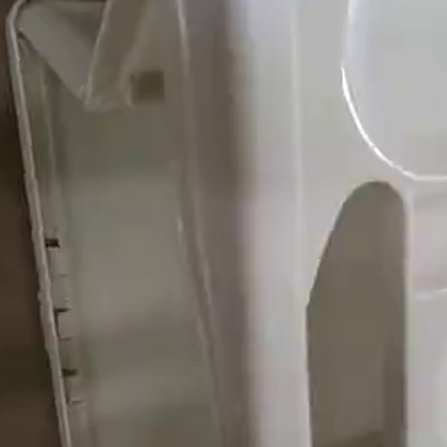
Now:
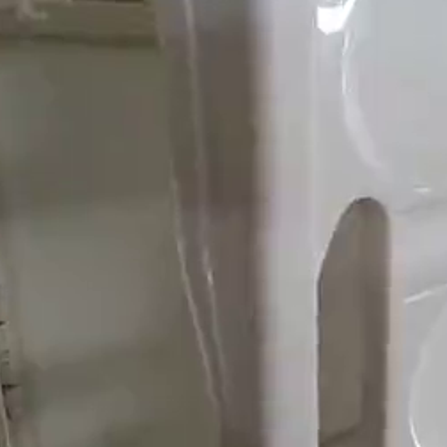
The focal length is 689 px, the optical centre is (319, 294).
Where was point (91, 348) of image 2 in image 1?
[153, 336]
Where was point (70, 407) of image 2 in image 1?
[129, 394]
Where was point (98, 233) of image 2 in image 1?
[165, 220]
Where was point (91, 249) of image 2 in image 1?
[157, 236]
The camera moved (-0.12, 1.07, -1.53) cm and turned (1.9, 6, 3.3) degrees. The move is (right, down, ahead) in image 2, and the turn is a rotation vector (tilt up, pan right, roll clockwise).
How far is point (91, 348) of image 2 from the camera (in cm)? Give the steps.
In image 1: (153, 336)
Lens distortion: small
Without the rotation = (153, 336) rotated by (-1.9, -6, -3.3) degrees = (77, 373)
Shift in y = 373 − 348 = 25 px
Pixels from centre = 373 − 294 = 79 px
Depth = (focal length × move down − pixels from centre × move ahead) ÷ shift = (689 × 1.07 − 79 × (-1.53)) ÷ 25 = (737.23 − (-120.87)) ÷ 25 = 858.1 ÷ 25 = 34.3 cm
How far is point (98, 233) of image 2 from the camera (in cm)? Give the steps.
In image 1: (165, 220)
Lens distortion: small
Without the rotation = (165, 220) rotated by (-1.9, -6, -3.3) degrees = (84, 253)
Shift in y = 253 − 233 = 20 px
Pixels from centre = 253 − 294 = -41 px
Depth = (focal length × move down − pixels from centre × move ahead) ÷ shift = (689 × 1.07 − (-41) × (-1.53)) ÷ 20 = (737.23 − 62.73) ÷ 20 = 674.5 ÷ 20 = 33.7 cm
